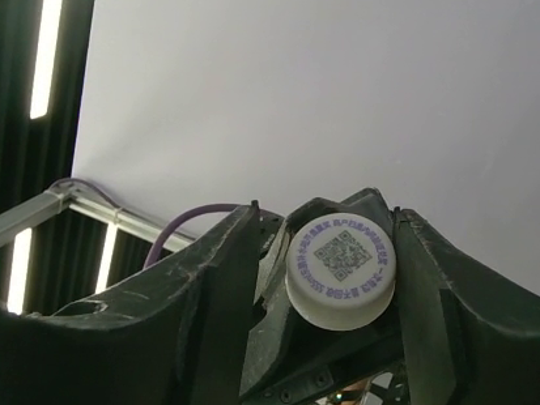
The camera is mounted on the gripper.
Operator: Find the true width of the white cap near 340,256. Use centimetres. A rough figure will do.
Robot: 3
Operator: How far back from the lens is the white cap near 340,256 in centimetres? A rough figure will do.
Robot: 13
